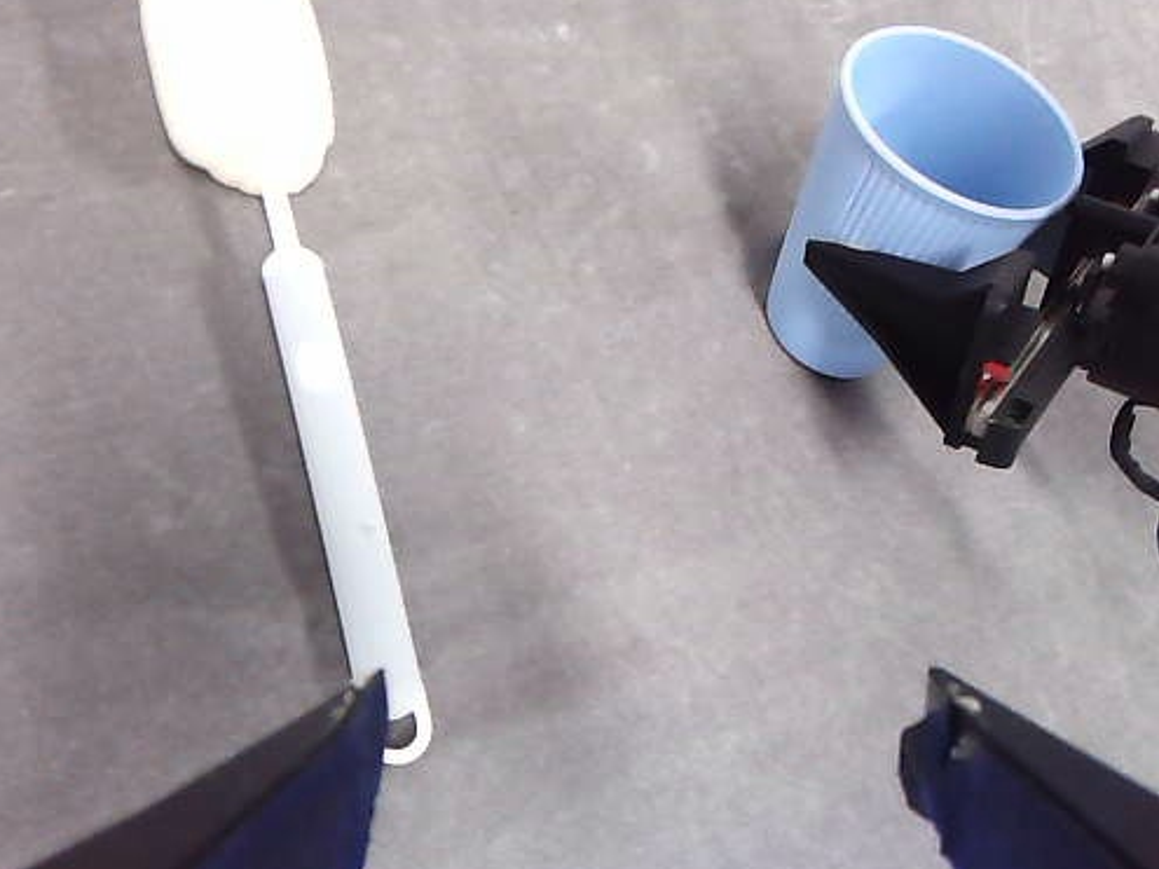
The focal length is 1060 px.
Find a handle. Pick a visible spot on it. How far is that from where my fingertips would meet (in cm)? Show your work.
Where the fingertips would meet: pixel (663, 749), depth ≈ 12.3 cm
Handle: pixel (326, 415), depth ≈ 32.6 cm
Forward = object depth − fingertip depth = 32.6 − 12.3 = 20.3 cm
Right of the fingertips ≈ -10.1 cm
Down from the fingertips ≈ -5.3 cm
Distance = √(forward² + right² + down²) = √(20.3² + (-10.1)² + (-5.3)²) = 23.3 cm
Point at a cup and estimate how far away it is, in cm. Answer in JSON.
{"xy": [947, 153], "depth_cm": 38.5}
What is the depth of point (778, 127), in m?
0.48
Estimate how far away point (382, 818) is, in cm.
9.3
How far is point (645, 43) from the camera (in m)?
0.47
